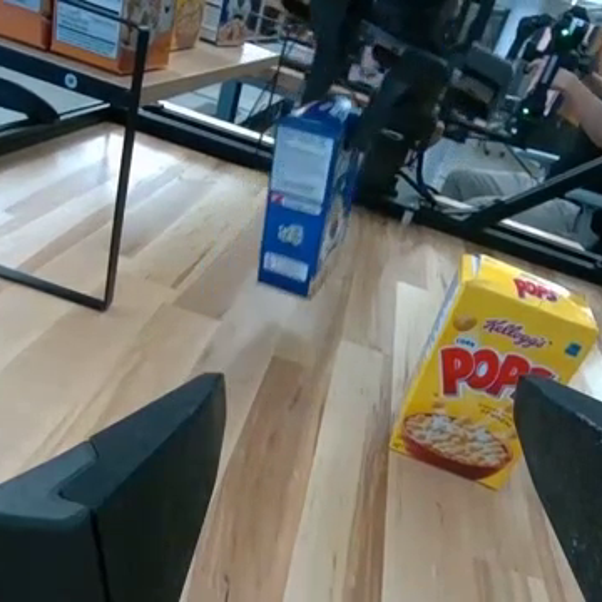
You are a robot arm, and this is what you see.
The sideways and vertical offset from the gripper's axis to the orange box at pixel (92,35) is 0.142 meters to the left and 0.095 meters up.
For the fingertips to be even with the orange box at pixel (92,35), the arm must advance 0.236 meters.
